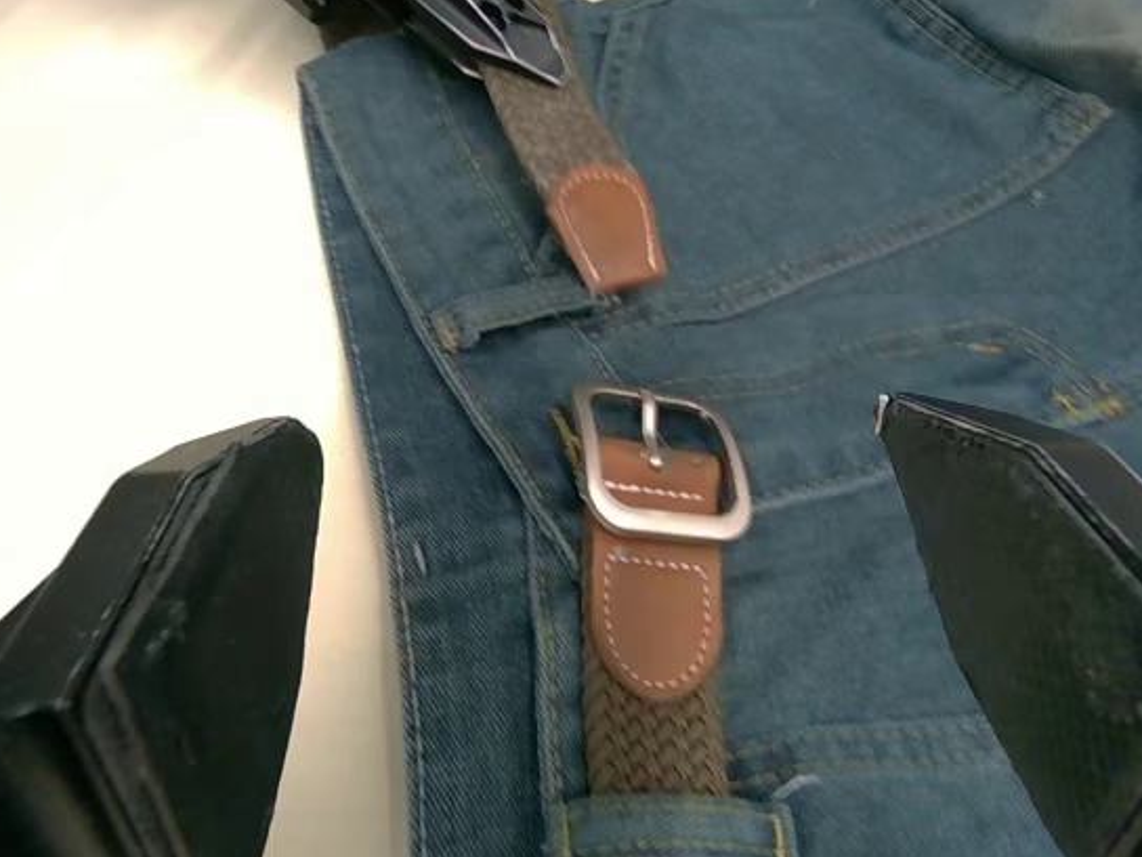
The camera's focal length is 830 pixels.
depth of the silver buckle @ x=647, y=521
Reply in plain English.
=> It's 17.9 cm away.
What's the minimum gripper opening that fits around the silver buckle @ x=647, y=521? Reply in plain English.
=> roughly 3.8 cm
